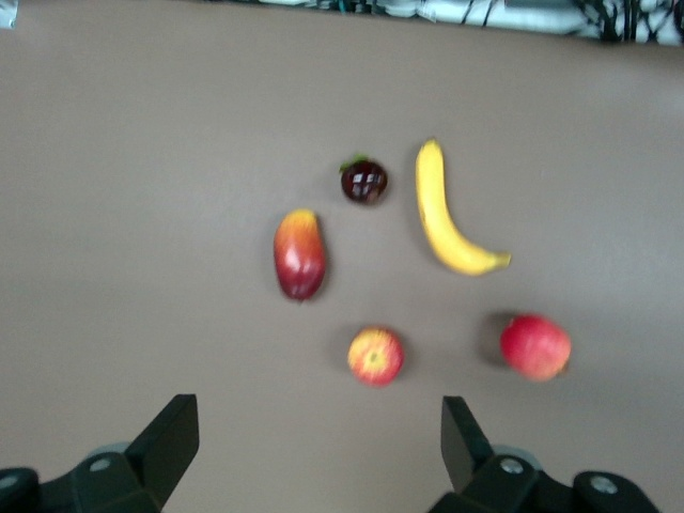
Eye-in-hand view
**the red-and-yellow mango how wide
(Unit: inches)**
2.7 inches.

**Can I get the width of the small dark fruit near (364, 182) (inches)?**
2.3 inches.

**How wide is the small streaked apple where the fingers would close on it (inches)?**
2.7 inches.

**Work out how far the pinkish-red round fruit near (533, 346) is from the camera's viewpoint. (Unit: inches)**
19.0 inches.

